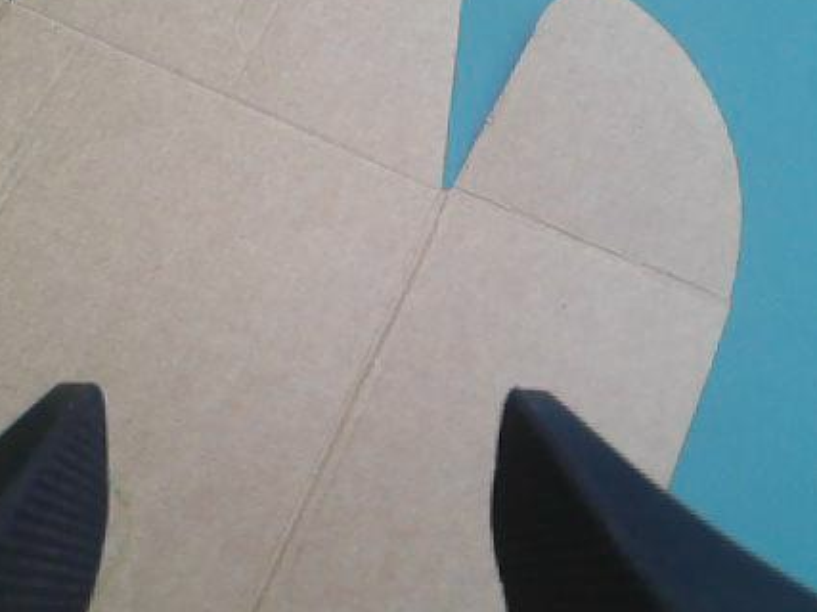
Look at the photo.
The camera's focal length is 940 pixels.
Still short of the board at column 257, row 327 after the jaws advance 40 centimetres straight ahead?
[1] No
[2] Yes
1

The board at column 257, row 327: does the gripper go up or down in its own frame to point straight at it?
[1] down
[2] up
1

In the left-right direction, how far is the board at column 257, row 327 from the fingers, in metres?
0.013 metres left.

